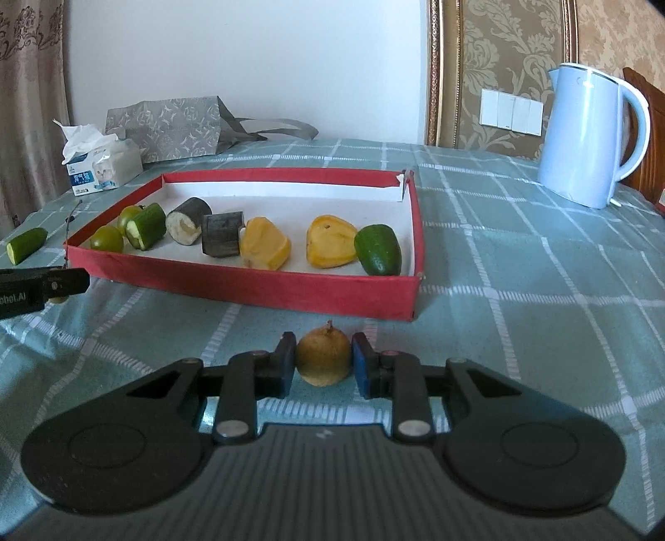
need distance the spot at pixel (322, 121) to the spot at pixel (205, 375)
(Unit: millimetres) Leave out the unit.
783

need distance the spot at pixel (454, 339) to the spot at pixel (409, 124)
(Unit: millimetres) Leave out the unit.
695

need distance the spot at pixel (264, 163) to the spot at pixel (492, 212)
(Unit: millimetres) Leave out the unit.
351

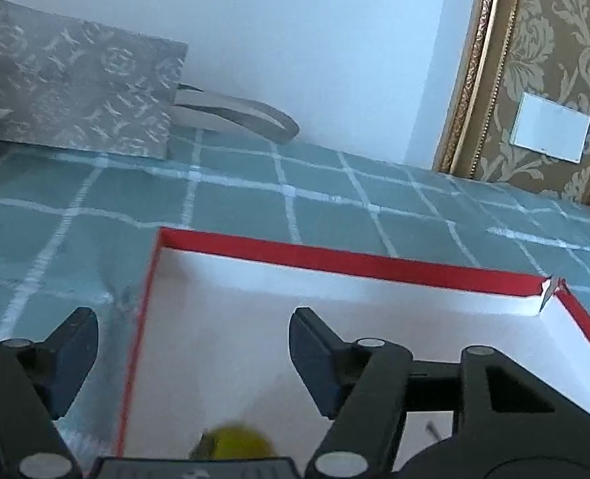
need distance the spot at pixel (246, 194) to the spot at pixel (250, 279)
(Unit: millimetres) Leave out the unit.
152

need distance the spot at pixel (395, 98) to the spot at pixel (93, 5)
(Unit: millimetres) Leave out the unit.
498

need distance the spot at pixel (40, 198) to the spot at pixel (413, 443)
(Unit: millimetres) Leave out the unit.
314

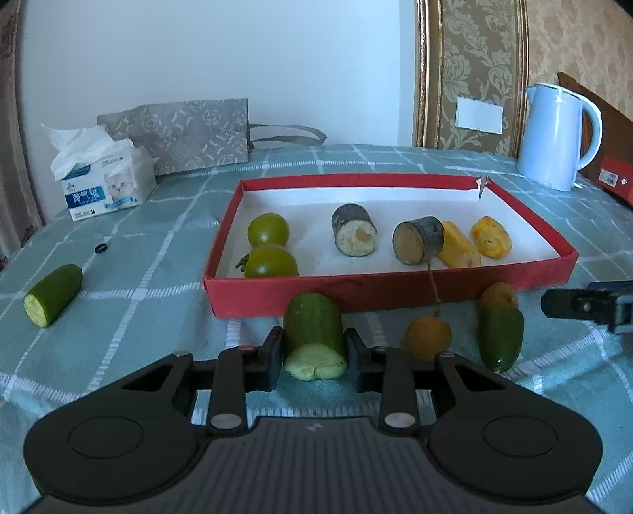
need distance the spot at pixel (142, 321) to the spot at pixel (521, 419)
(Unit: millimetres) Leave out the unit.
218

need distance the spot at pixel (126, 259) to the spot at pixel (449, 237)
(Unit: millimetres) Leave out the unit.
297

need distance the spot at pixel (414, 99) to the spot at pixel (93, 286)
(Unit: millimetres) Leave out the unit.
760

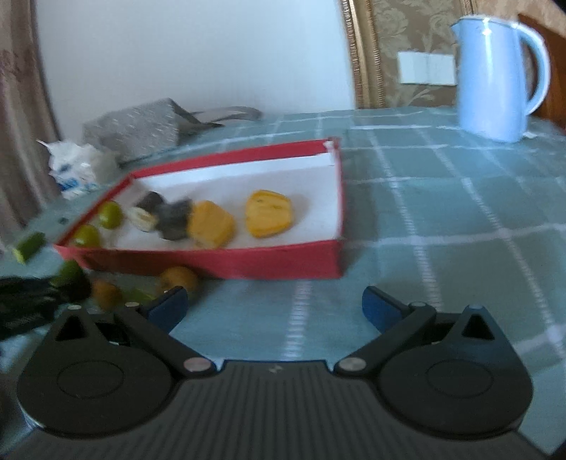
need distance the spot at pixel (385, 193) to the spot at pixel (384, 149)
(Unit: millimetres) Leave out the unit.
124

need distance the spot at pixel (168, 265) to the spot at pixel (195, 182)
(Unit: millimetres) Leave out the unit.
186

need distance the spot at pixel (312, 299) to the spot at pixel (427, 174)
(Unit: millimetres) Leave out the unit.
213

